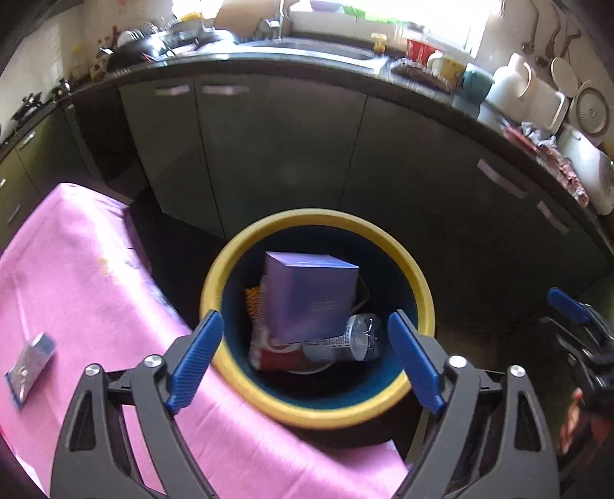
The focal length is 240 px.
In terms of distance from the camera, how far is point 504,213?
0.369m

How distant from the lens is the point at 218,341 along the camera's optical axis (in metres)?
0.106

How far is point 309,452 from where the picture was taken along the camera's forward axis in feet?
0.382

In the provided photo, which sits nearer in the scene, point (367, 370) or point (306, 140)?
point (367, 370)

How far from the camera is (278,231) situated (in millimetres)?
268

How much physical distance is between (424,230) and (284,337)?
44.8cm

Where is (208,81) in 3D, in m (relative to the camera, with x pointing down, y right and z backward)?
(-0.384, -0.219, -0.401)

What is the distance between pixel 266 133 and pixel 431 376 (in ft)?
1.728

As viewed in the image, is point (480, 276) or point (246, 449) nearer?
point (246, 449)

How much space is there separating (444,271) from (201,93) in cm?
78.8

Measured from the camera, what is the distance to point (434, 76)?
335 millimetres

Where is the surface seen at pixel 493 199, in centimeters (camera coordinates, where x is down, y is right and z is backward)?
(-10.8, 38.9, -36.3)

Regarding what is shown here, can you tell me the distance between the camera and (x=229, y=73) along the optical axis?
37.3cm

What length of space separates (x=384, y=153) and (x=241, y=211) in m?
0.494

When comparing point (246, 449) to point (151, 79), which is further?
point (151, 79)

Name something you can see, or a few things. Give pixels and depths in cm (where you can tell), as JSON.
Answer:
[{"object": "pink cloth", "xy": [77, 269]}, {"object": "printed label", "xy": [340, 341], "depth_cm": 26.0}, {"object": "green cabinet doors", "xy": [268, 153], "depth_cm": 52.0}]

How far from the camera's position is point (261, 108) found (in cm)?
42.7

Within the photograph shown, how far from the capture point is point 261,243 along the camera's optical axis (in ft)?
0.856
